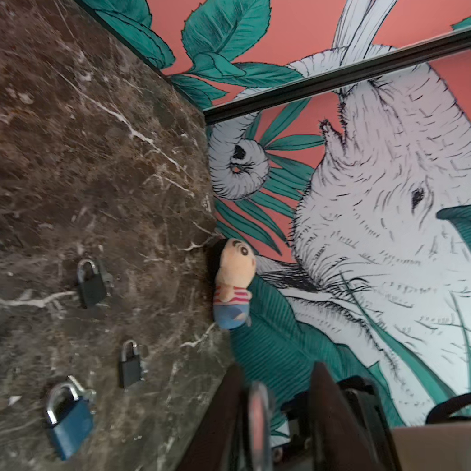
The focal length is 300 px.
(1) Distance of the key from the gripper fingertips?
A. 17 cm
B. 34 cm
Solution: B
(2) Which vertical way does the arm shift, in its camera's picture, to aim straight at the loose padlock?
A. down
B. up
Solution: A
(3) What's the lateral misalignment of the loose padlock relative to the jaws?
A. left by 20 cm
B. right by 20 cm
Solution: A
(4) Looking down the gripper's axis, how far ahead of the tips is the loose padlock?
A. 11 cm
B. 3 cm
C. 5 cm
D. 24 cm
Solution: A
